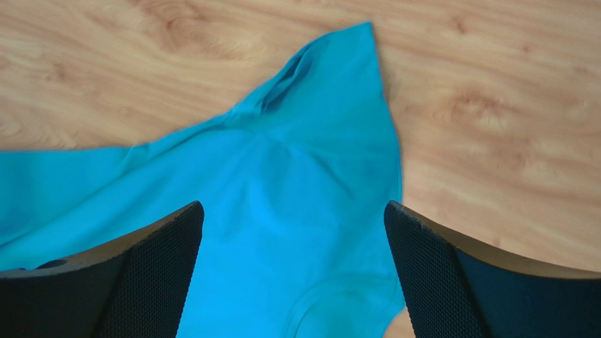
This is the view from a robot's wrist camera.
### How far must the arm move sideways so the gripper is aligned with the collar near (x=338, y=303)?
right by 0.043m

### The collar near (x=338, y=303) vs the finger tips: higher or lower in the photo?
lower

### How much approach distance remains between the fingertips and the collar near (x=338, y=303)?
approx. 0.007m

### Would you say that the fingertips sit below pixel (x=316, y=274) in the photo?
no

